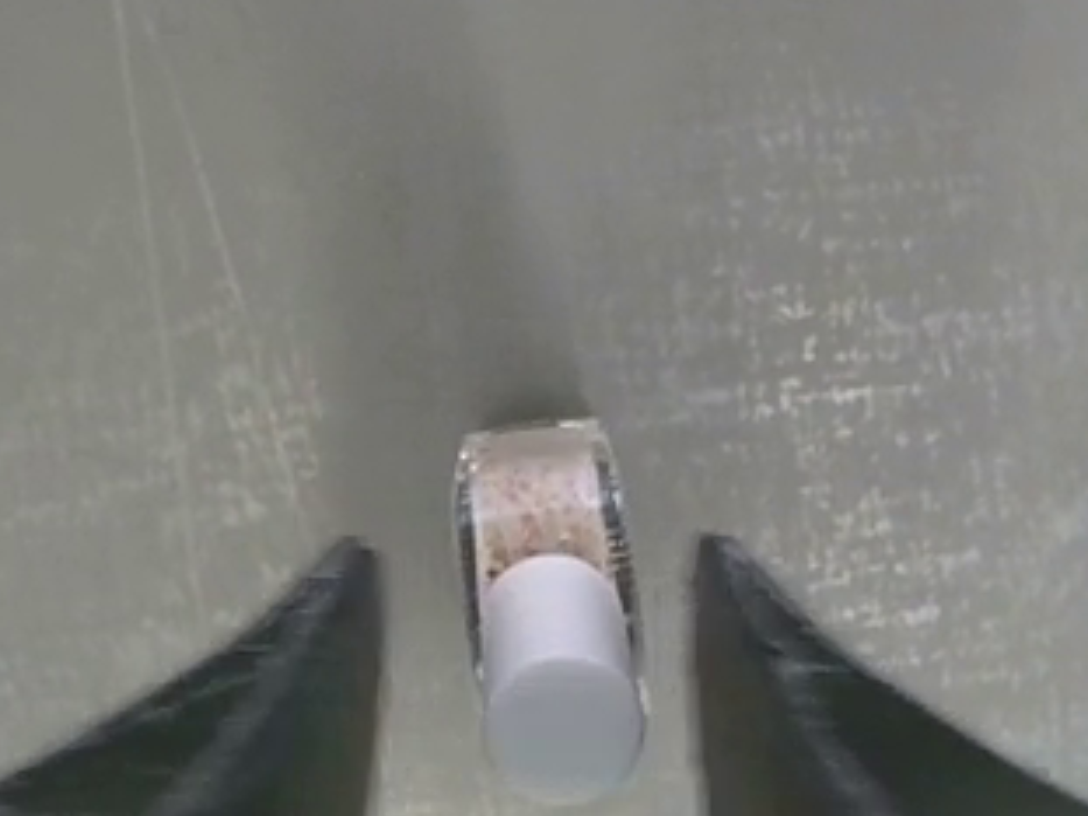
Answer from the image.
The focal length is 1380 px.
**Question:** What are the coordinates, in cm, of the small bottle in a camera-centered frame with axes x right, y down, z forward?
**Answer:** (-0.4, 1.6, 16.4)

